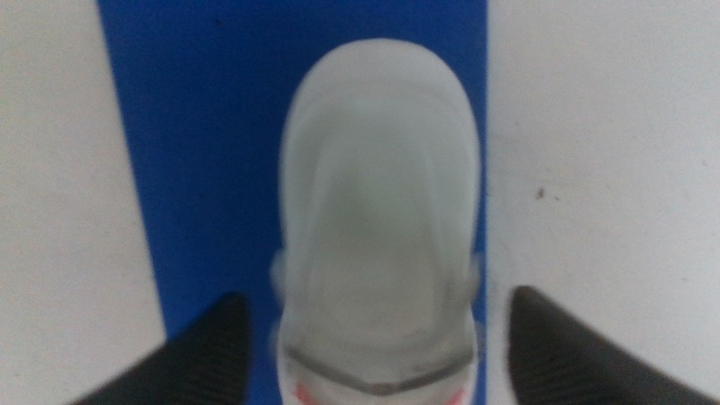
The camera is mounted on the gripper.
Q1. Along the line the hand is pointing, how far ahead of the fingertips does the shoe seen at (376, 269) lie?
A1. 2.1cm

